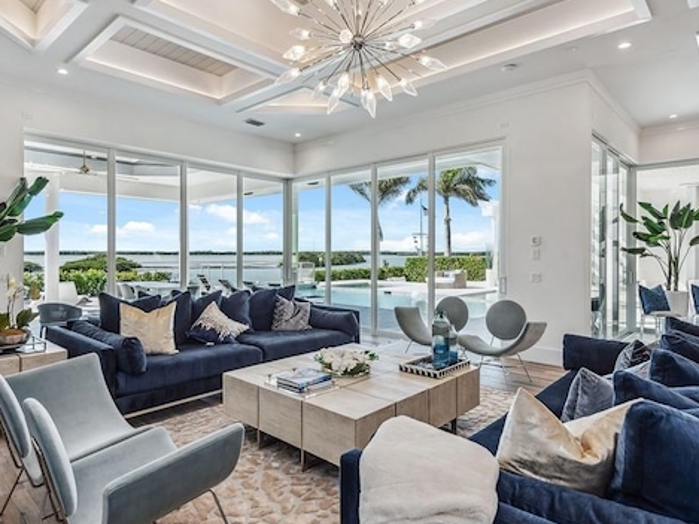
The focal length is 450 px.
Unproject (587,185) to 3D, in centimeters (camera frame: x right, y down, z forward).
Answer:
(269, -87, 517)

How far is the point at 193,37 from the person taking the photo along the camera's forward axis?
4.22 m

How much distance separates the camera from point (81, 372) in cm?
238

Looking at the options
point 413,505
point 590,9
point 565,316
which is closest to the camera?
point 413,505

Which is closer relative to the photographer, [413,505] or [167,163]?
[413,505]

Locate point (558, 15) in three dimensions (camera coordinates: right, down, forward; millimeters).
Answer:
(2003, -2375, 4410)

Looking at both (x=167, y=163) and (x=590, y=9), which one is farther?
(x=167, y=163)

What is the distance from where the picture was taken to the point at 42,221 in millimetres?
4936

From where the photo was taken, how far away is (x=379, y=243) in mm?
7556

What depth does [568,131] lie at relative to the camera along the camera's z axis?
5.27m

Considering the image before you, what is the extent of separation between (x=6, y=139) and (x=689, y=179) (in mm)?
9780

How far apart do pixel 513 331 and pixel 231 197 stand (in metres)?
5.08

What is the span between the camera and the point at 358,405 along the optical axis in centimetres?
270

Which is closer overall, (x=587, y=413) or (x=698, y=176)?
(x=587, y=413)

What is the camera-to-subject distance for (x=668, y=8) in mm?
3800

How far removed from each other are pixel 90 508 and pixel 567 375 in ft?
9.27

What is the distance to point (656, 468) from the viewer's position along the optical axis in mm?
1090

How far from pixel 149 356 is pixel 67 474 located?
2.35 meters

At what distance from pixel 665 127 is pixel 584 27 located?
4.07 meters

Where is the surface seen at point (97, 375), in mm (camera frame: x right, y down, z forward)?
(-1402, 634, 2450)

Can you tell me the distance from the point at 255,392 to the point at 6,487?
149 centimetres

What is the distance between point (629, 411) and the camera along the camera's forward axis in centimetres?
112

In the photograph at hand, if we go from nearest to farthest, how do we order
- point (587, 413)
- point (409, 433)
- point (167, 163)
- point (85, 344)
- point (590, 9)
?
point (409, 433) < point (587, 413) < point (85, 344) < point (590, 9) < point (167, 163)
